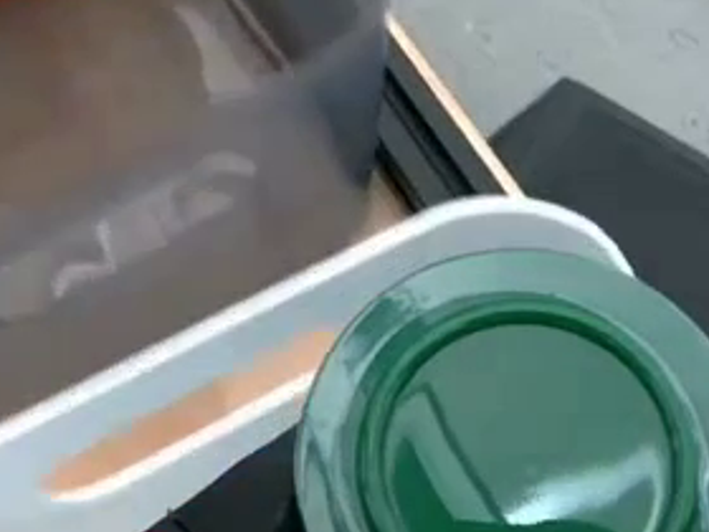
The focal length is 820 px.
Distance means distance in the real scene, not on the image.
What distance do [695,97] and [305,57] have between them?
118.7 centimetres

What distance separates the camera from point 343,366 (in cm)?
8.0

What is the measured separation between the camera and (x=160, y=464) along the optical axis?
146 millimetres

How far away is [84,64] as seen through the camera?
0.26 metres

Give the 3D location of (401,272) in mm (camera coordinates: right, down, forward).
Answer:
(8, 1, 133)

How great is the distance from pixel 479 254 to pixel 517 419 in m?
0.02

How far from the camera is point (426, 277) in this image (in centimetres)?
8.3

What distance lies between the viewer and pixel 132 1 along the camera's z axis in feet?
0.88

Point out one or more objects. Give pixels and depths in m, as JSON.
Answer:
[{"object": "green-lidded jar", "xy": [522, 477], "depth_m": 0.073}]

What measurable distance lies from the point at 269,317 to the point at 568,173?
556mm

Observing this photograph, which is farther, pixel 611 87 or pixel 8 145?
pixel 611 87

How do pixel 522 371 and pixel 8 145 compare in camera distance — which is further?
pixel 8 145

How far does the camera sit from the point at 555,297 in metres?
0.08

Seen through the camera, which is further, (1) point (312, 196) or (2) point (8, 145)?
(2) point (8, 145)

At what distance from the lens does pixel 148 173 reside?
5.71 inches

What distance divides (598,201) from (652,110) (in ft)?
2.33

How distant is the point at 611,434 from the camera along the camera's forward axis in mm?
73

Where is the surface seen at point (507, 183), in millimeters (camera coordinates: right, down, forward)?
(41, -21, 215)
